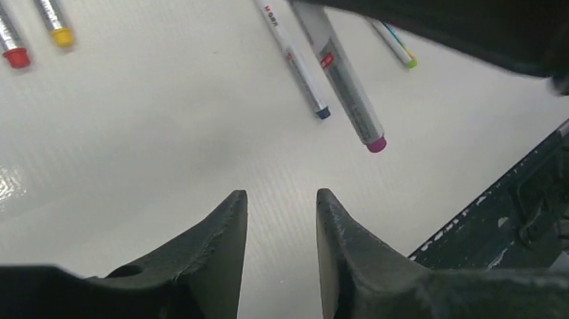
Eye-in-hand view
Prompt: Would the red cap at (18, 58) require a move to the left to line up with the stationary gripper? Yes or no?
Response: no

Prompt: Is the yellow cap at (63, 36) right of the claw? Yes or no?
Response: no

